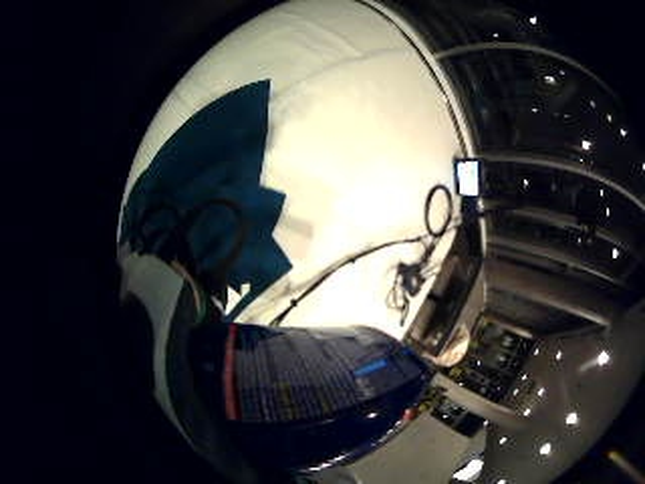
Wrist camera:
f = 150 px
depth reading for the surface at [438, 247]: 47.4 cm
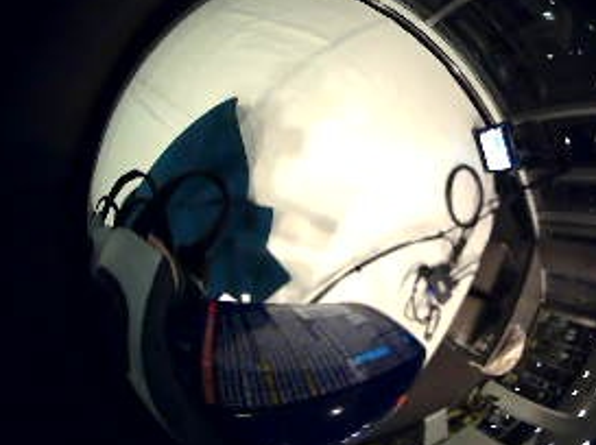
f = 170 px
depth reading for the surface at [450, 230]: 25.3 cm
